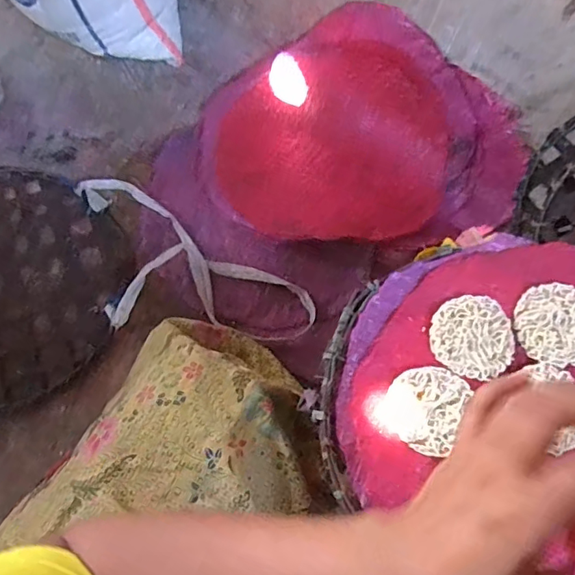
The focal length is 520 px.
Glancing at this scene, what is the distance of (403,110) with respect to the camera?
2.651 ft

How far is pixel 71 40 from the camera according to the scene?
2.758 feet

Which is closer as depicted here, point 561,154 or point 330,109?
point 561,154

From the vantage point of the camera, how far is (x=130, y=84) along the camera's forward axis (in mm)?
860

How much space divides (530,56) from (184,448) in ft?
1.961

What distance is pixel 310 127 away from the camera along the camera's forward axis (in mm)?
822

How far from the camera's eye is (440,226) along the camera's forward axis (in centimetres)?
78.2

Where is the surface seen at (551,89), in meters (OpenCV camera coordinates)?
(0.315, -0.236, 0.666)

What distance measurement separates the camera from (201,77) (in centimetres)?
87.1

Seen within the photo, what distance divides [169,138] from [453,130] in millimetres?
420

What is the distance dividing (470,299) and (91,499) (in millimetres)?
384

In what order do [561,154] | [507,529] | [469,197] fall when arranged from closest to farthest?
[507,529]
[561,154]
[469,197]

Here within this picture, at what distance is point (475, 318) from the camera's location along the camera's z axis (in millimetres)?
481

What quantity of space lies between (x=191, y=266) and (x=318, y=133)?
0.295 metres

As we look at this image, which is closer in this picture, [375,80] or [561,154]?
[561,154]

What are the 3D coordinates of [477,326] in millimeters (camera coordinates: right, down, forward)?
(170, 36, 478)

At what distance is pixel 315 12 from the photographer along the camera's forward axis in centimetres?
81.9

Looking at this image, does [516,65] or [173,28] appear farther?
[173,28]

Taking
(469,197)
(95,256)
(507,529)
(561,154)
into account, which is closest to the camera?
(507,529)

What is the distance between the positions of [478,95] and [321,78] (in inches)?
9.20

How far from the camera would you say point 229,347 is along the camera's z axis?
62.5cm

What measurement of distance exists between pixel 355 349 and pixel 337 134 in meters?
0.454

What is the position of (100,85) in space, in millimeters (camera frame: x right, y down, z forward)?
(-309, -330, 863)
